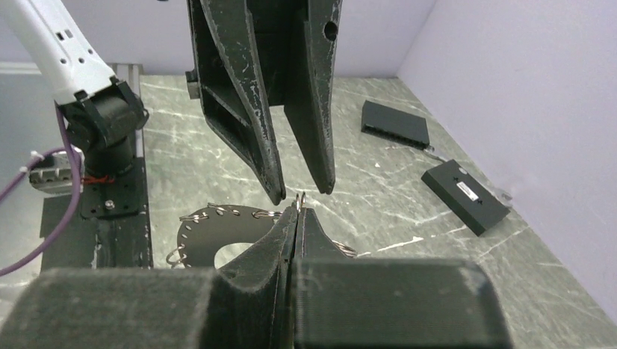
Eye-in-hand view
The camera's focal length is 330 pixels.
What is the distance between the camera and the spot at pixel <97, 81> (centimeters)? about 40.0 centimeters
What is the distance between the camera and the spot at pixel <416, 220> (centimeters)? about 59.9 centimeters
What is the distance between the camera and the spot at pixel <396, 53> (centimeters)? about 93.9 centimeters
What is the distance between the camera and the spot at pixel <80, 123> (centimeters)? about 39.8 centimeters
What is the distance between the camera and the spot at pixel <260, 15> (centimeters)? about 16.8 centimeters
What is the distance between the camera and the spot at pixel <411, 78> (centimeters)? about 94.4 centimeters
